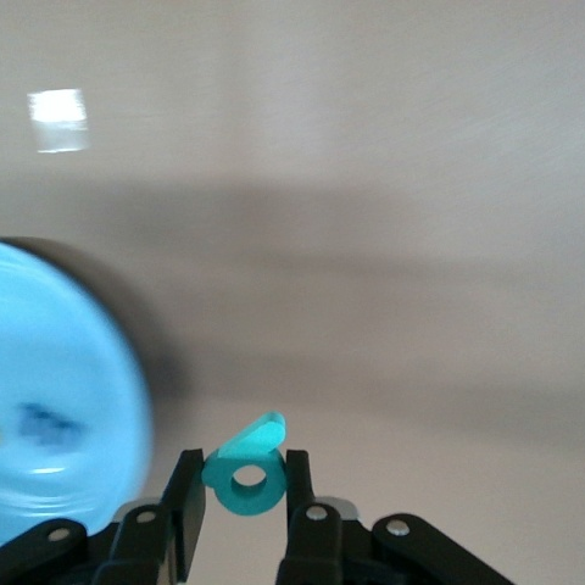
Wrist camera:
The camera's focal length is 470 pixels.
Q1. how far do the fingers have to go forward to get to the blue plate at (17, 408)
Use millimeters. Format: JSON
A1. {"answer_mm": 123}

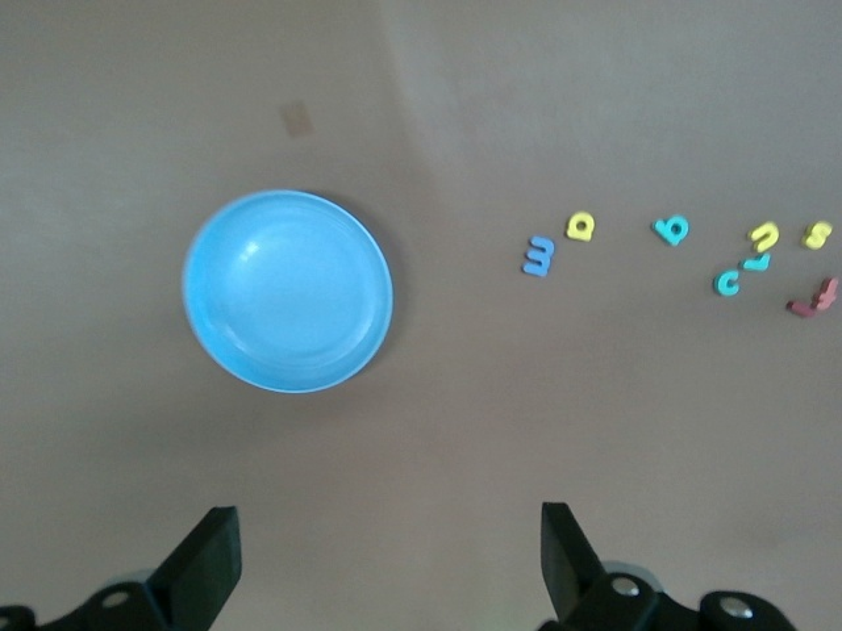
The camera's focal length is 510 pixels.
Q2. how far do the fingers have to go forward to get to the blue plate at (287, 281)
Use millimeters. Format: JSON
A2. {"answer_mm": 347}

